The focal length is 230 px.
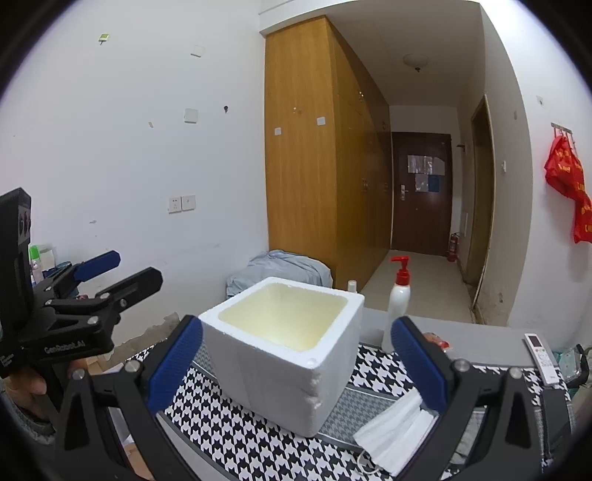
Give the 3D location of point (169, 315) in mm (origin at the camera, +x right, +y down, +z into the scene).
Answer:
(-739, 369, 1134)

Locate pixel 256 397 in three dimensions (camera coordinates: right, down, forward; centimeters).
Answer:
(-5.5, 20.0, 26.1)

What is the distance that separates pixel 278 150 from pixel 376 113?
1.621 m

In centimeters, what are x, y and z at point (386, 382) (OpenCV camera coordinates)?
(16.1, 23.1, 33.2)

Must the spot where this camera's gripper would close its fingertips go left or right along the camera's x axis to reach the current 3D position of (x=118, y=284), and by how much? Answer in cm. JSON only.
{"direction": "left", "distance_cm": 11.5}

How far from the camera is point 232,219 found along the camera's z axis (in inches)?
58.34

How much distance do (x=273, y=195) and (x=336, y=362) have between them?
158.8cm

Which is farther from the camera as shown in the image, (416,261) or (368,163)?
(416,261)

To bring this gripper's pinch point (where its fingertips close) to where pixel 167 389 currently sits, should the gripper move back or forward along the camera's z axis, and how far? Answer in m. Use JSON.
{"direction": "back", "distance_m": 0.063}

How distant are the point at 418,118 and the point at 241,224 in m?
3.415

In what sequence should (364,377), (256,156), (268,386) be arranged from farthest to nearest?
(256,156)
(364,377)
(268,386)

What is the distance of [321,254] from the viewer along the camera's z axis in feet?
5.329

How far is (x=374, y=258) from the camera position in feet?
8.859

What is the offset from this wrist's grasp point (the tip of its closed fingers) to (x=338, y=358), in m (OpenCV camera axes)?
(0.049, 0.090, 0.116)

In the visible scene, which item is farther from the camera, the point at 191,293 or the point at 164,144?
the point at 191,293

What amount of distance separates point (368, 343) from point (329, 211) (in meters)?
1.160

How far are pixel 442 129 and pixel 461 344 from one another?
3.774 m

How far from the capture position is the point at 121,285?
0.112 meters

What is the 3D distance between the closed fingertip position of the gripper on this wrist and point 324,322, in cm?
25.1

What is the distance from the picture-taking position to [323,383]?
0.213 m

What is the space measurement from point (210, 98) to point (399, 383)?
5.315 feet

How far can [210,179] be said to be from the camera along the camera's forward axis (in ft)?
4.197

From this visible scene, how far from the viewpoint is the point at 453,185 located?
9.469 feet

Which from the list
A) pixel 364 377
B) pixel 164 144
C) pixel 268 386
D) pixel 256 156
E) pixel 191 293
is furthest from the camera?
pixel 256 156

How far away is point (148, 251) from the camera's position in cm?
100.0

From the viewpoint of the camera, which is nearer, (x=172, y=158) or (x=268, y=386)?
(x=268, y=386)

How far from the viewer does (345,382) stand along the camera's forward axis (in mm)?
322
